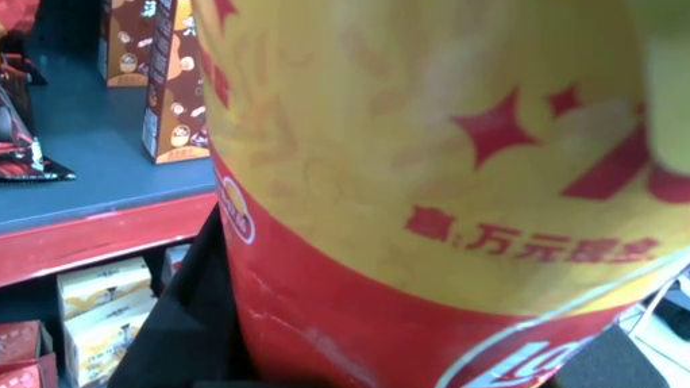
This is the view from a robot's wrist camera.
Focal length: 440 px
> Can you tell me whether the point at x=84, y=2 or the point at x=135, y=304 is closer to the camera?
point at x=84, y=2
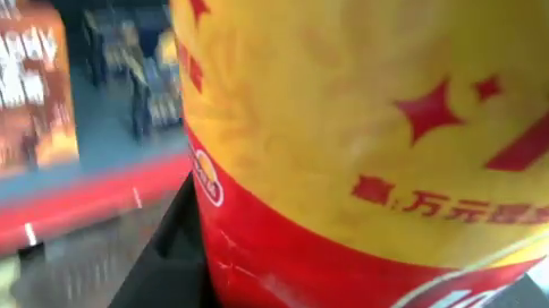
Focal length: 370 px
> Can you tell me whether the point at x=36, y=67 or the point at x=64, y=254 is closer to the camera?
point at x=36, y=67
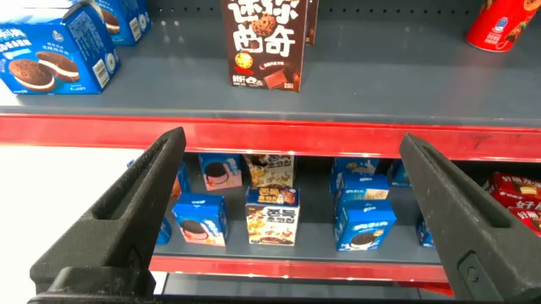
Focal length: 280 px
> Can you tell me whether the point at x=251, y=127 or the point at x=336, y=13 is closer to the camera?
point at x=251, y=127
